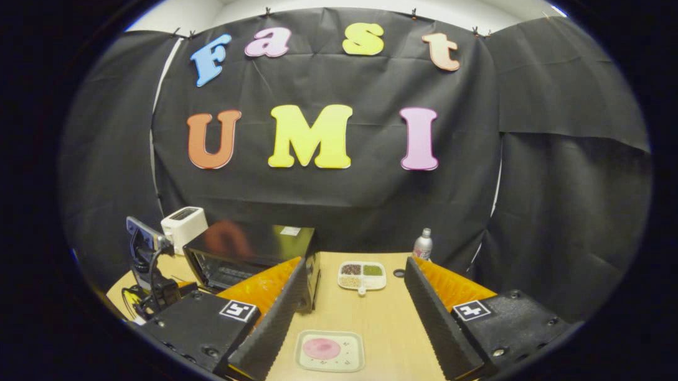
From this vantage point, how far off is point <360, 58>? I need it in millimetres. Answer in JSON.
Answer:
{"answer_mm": 714}
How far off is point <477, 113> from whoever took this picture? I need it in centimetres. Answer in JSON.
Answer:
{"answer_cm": 72.2}
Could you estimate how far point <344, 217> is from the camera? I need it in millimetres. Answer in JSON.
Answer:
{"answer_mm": 846}
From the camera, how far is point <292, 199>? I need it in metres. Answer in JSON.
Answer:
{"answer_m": 0.838}
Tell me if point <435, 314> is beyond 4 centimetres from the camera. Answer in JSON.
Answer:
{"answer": true}
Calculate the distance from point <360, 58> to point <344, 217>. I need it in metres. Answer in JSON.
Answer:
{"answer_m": 0.830}
